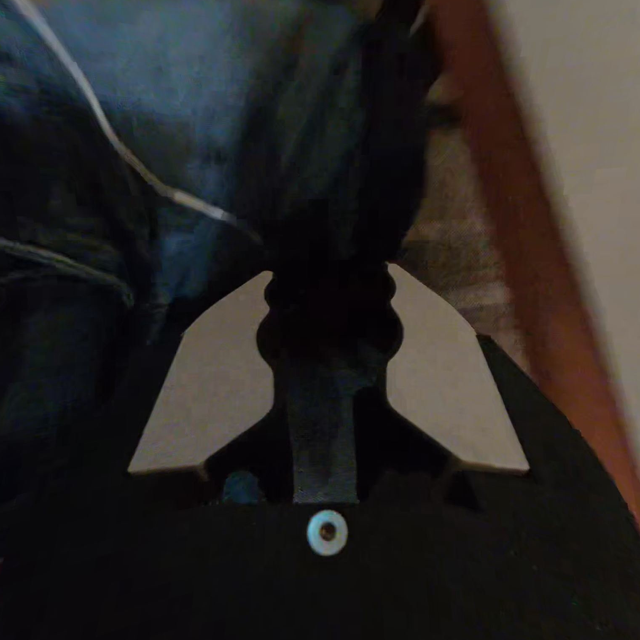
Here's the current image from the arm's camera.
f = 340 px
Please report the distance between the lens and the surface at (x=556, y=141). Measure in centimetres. approx. 10.7 centimetres
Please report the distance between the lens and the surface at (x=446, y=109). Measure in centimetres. approx. 87.8 centimetres
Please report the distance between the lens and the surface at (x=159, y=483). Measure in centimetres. approx. 6.3 centimetres
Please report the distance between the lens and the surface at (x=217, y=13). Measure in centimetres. approx. 20.8 centimetres
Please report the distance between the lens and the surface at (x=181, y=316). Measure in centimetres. approx. 25.9 centimetres
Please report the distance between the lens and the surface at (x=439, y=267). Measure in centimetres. approx. 88.3 centimetres
